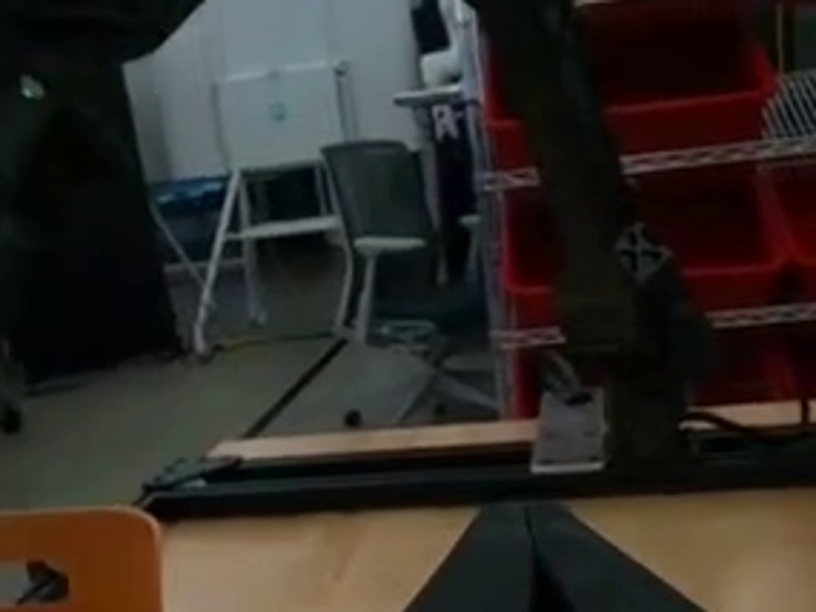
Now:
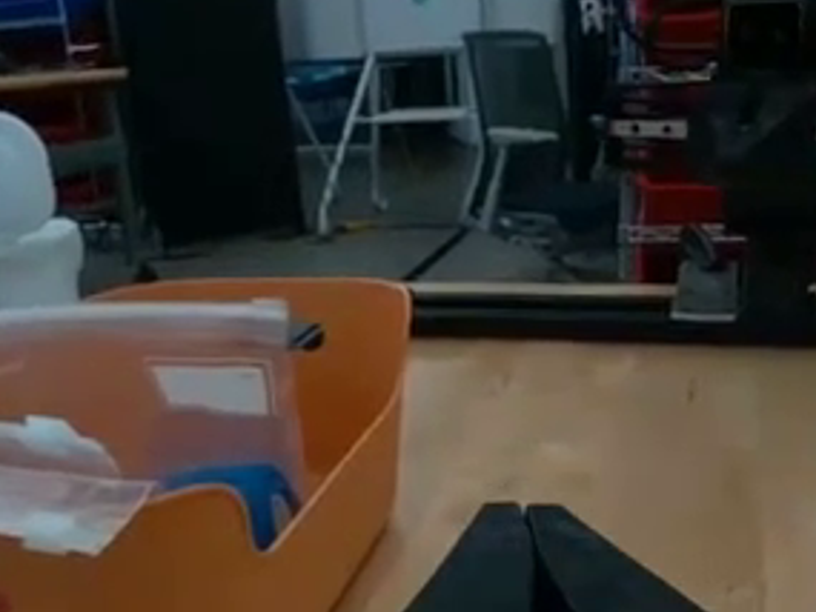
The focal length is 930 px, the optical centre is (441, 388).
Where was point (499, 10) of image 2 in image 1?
[360, 120]
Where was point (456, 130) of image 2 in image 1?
[331, 237]
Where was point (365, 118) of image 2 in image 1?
[234, 234]
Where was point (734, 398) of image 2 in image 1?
hidden
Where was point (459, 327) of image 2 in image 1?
[298, 501]
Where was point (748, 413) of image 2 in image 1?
hidden
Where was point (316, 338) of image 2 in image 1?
[62, 586]
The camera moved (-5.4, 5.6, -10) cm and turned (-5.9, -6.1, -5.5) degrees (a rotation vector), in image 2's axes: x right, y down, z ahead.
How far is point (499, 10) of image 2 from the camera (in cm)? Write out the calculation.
In image 1: (360, 120)
Lens distortion: small
Without the rotation = (360, 120) rotated by (5.9, 6.1, 5.5) degrees = (490, 11)
Disparity in x = 490 - 499 = -9 px, too small to triangulate
Estimated depth ≈ 451.7 cm
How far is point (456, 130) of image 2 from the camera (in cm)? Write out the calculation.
In image 1: (331, 237)
Lens distortion: small
Without the rotation = (331, 237) rotated by (5.9, 6.1, 5.5) degrees = (449, 133)
Disparity in x = 449 - 456 = -7 px, too small to triangulate
Estimated depth ≈ 499.3 cm
